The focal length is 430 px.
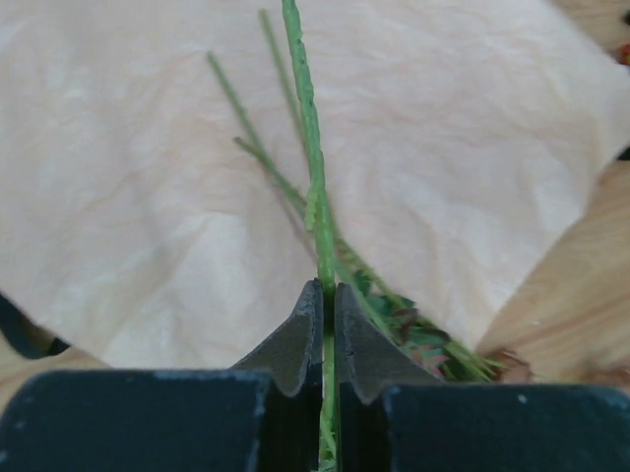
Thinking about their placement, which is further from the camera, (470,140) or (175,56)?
(470,140)

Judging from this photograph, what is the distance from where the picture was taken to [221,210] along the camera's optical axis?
0.358 metres

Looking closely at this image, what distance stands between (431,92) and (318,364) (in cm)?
37.9

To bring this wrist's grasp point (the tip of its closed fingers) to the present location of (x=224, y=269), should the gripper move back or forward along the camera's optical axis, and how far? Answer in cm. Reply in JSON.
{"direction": "forward", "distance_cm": 20.6}

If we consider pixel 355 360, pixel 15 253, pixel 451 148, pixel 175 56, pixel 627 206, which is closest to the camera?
pixel 355 360

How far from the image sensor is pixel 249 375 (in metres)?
0.034

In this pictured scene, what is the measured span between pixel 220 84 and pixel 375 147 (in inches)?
5.78

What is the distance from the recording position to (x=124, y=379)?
3.4cm

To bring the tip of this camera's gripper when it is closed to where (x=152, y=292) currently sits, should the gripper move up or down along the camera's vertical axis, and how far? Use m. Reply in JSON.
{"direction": "down", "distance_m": 0.026}

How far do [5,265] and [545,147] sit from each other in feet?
1.536

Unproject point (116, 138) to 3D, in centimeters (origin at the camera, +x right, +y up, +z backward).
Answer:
(-16.0, 7.9, -35.0)

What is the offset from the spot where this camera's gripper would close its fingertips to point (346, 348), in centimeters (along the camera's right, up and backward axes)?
(0.1, -0.5, 6.2)

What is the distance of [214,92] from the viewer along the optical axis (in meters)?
0.371

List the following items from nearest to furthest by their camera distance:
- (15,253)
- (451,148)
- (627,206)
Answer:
(15,253)
(451,148)
(627,206)

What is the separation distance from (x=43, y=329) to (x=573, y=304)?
474mm

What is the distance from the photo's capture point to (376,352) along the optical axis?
0.279 ft

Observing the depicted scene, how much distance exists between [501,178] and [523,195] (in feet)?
0.090

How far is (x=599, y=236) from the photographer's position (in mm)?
428

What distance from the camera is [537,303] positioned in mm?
408

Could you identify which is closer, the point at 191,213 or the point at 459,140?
the point at 191,213

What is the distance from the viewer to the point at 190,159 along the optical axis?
1.176 feet

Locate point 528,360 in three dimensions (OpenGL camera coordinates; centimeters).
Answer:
(20.7, -12.1, -39.9)

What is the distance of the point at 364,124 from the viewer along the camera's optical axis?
15.40 inches

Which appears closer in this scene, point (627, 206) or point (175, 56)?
point (175, 56)

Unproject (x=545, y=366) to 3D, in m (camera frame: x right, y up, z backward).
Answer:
(0.226, -0.128, -0.402)

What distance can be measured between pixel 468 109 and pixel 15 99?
1.273 feet

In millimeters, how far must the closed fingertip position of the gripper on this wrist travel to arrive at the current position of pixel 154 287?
232
